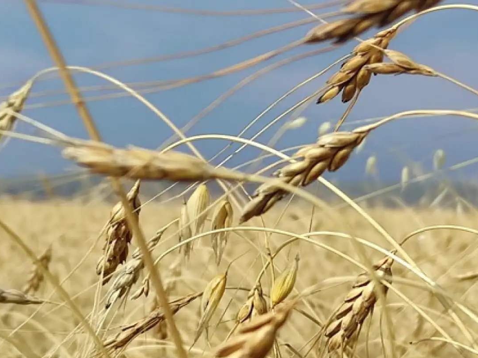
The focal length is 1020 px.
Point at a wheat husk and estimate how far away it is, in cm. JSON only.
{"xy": [144, 163], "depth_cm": 35.5}
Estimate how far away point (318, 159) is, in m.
0.471
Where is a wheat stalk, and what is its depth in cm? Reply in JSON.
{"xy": [306, 168], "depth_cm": 46.5}
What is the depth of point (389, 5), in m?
0.433
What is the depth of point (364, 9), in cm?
43.4
